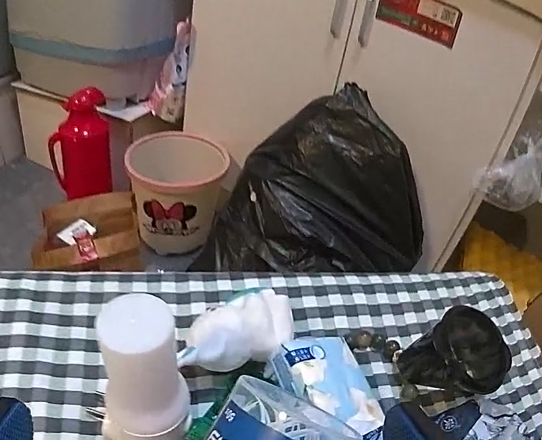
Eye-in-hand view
> Quick sanity check: pixel (516, 188) more than 10 inches out from the camera? Reply YES or NO.
YES
> The pale blue tissue pack near (325, 375) vs pixel (504, 55), which is nearer the lens?
The pale blue tissue pack near (325, 375).
> Please compare pixel (380, 134) and the crumpled white wad near (245, 330) and say which is nearer to the camera.
The crumpled white wad near (245, 330) is nearer the lens.
> Camera distance of pixel (426, 153)?
About 31.5 inches from the camera.
> Estimate, in the real 3D scene, the distance from the crumpled white wad near (245, 330) to pixel (72, 109).
Just about 31.4 inches.
> What's the depth to pixel (369, 287)?
I'd estimate 12.9 inches.
> For pixel (188, 169) and pixel (72, 109), which is farther from the camera?
Pixel (188, 169) is further.
